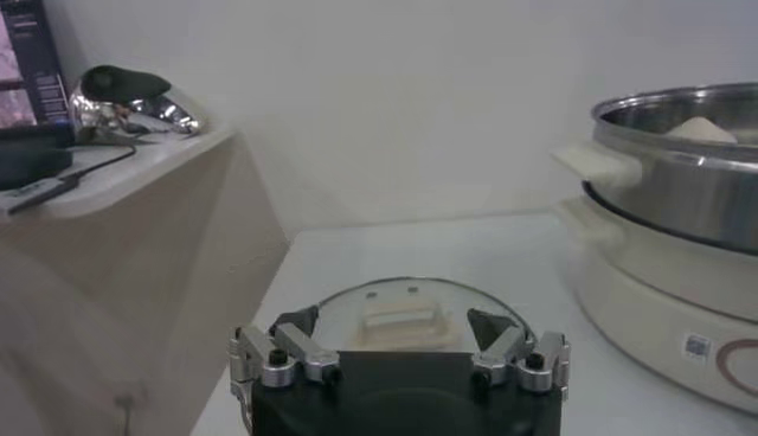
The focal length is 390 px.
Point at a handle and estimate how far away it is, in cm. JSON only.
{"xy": [609, 168], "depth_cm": 31.1}
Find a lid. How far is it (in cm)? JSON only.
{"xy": [398, 314], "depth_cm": 38.4}
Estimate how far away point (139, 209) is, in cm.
71.5
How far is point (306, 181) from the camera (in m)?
0.673
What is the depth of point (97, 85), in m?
0.552
